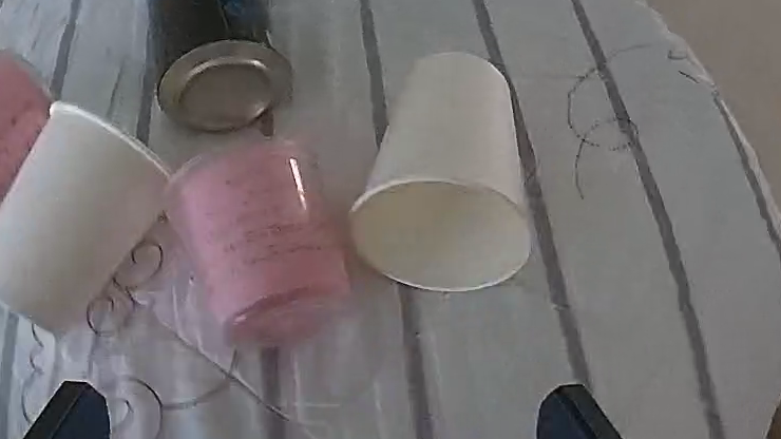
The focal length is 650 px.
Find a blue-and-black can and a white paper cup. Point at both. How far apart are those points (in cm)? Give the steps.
Blue-and-black can: pixel (216, 64), depth ~ 28.9 cm
White paper cup: pixel (439, 212), depth ~ 23.7 cm
Difference in the image plane ~ 11.4 cm
Depth difference = 28.9 - 23.7 = 5.2 cm
Distance = sqrt(difference in the image plane**2 + depth difference**2) = sqrt(11.4**2 + 5.2**2) = 12.5 cm
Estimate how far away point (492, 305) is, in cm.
27.0
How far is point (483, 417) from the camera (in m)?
0.25
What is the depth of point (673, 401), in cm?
23.5
